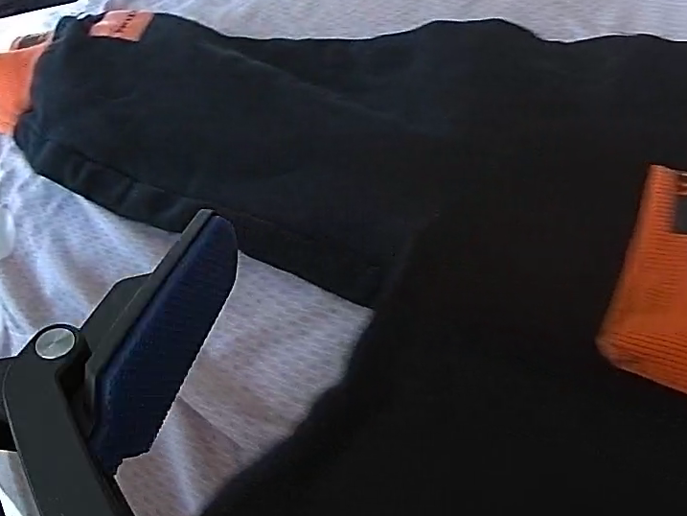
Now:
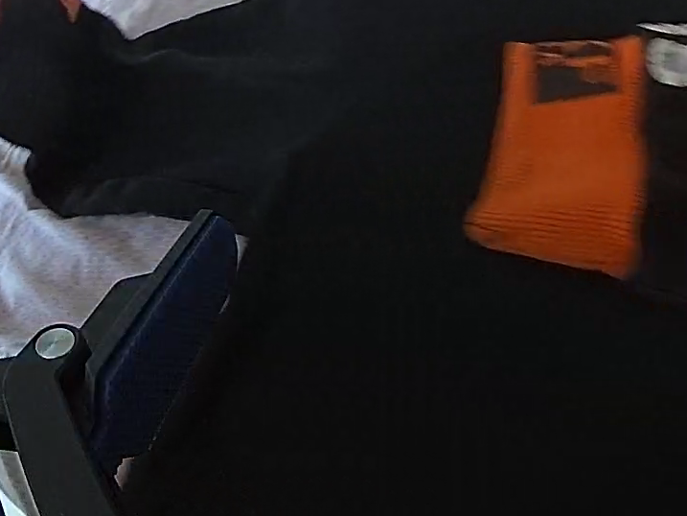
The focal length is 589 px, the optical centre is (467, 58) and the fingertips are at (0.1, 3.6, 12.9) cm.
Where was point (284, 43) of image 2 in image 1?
[408, 101]
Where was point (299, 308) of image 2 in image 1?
[415, 391]
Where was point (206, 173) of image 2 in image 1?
[315, 224]
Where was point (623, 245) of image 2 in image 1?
out of view
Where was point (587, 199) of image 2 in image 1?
out of view
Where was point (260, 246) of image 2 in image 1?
[382, 323]
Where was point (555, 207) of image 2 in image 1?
[680, 337]
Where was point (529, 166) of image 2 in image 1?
[658, 291]
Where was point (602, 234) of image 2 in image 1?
out of view
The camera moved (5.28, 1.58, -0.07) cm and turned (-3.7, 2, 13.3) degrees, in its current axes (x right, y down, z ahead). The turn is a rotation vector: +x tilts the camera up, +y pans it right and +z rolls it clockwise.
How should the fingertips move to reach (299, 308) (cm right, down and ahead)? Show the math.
Match in image 1: (415, 391)
Lens distortion: too large to triangulate
Depth ≈ 16.3 cm
Right of the camera ≈ -5.1 cm
Down from the camera ≈ 7.6 cm
Offset = (right, down, depth) - fingertips = (-5.1, 7.6, 16.3) - (0.1, 3.6, 12.9) = (-5.2, 4.0, 3.4) cm
Between the fingers? no
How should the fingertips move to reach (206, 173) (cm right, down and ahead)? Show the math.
Match in image 1: (315, 224)
Lens distortion: too large to triangulate
Depth ≈ 21.3 cm
Right of the camera ≈ -10.3 cm
Down from the camera ≈ 4.5 cm
Offset = (right, down, depth) - fingertips = (-10.3, 4.5, 21.3) - (0.1, 3.6, 12.9) = (-10.4, 0.9, 8.4) cm
Between the fingers? no
